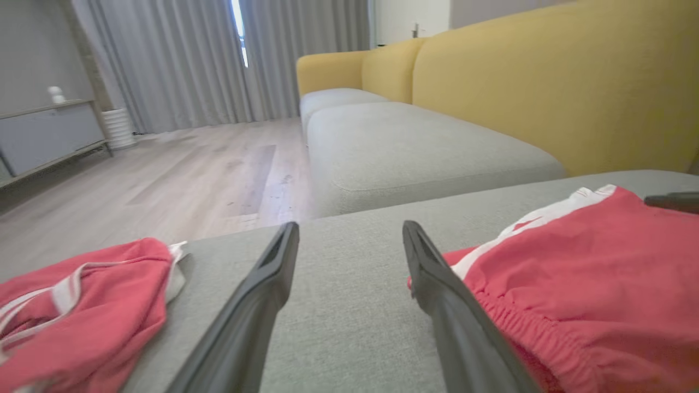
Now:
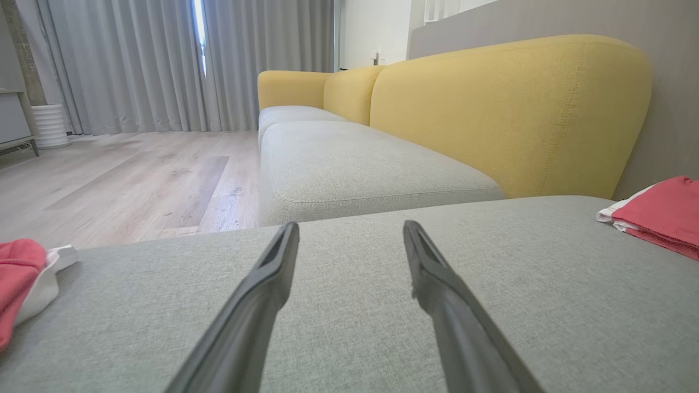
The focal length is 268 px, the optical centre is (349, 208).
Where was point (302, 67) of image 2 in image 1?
[338, 47]
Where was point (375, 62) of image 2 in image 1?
[415, 34]
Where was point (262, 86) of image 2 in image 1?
[301, 72]
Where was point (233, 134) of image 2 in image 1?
[277, 122]
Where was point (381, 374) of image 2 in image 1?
hidden
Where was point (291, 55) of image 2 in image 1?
[326, 36]
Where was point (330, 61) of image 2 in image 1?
[366, 37]
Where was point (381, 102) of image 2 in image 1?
[425, 78]
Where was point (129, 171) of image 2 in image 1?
[190, 165]
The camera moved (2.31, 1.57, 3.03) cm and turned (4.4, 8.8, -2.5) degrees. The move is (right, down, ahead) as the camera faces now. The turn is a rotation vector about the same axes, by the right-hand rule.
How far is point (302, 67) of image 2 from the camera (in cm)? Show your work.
Match in image 1: (338, 47)
Lens distortion: small
Corrected for the turn = (338, 47) rotated by (-4.4, -8.8, 2.5) degrees = (304, 70)
Shift in y = 70 - 67 = 3 px, too small to triangulate
Depth: about 322.3 cm
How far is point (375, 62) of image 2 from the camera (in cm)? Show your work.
Match in image 1: (415, 34)
Lens distortion: small
Corrected for the turn = (415, 34) rotated by (-4.4, -8.8, 2.5) degrees = (377, 68)
Shift in y = 68 - 62 = 6 px, too small to triangulate
Depth: about 211.7 cm
